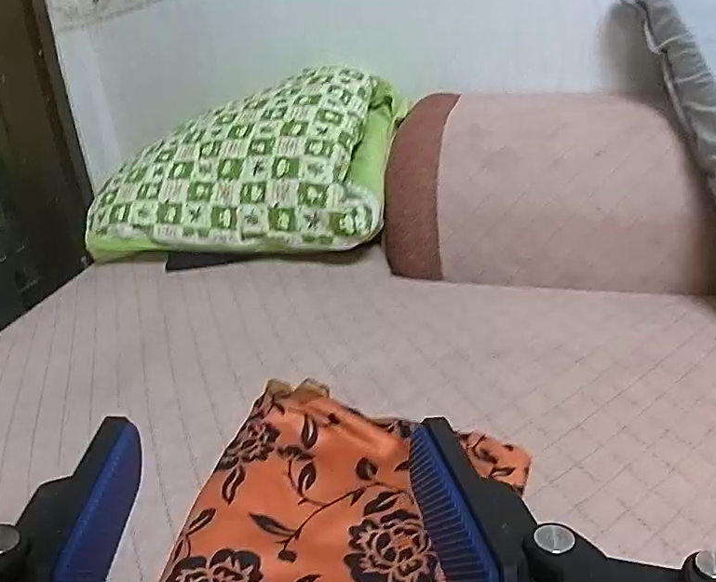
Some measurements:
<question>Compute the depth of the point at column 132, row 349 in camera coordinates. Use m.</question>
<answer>0.740 metres</answer>
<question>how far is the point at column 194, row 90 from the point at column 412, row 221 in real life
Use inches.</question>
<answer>26.2 inches</answer>
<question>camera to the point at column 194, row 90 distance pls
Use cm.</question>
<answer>119.8 centimetres</answer>
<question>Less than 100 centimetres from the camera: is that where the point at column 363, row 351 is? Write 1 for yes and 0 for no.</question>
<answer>1</answer>
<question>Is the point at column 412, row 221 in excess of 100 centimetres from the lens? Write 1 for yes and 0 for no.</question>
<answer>0</answer>
